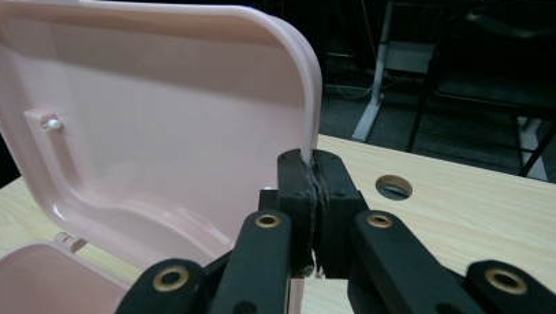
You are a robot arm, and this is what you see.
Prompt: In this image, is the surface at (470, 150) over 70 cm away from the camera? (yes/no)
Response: yes

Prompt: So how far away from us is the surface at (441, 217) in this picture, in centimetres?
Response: 36.9

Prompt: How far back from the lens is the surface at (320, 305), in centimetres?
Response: 29.7

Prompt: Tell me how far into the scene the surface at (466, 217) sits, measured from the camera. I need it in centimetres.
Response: 36.7

